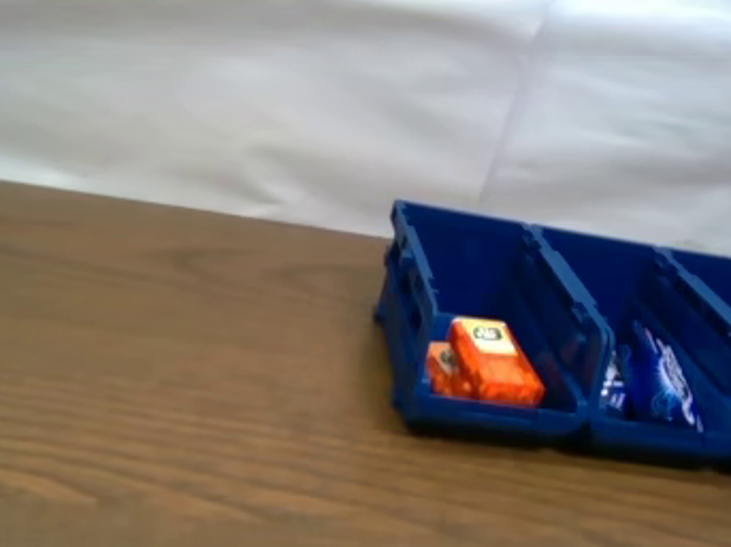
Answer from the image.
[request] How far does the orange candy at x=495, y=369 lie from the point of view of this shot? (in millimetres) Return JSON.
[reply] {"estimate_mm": 383}
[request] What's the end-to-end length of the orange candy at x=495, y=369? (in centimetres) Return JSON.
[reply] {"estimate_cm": 6.0}
